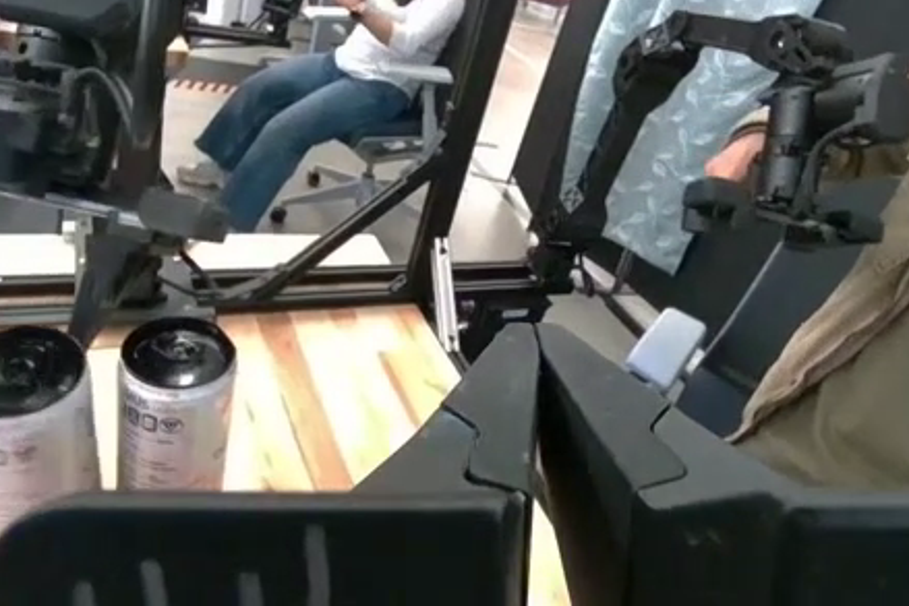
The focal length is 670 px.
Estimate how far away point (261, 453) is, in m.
0.66
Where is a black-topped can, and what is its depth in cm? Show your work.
Location: (179, 354)
Edge pixels: (121, 403), (230, 403)
Size in pixels = 230 - 121 = 109 px
Actual size ≈ 5.2 cm
Depth = focal length × actual size / size in pixels = 670 × 5.2 / 109 = 32.0 cm
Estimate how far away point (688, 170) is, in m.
2.39
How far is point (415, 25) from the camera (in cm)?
218.2
